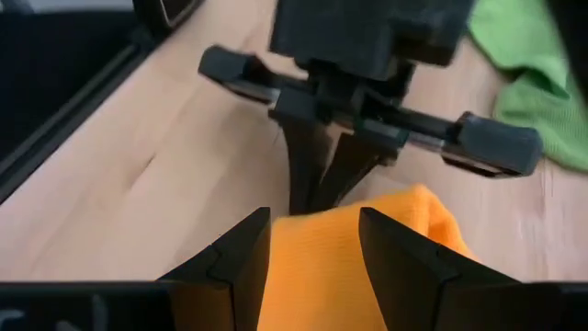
Prompt: To centre the green cloth near (513, 30) in view, should the wrist camera pan left or right?
Response: right

Prompt: Suppose I mirror this picture across its horizontal axis. Would the green cloth near (513, 30) then appear on the right or left?
Response: right

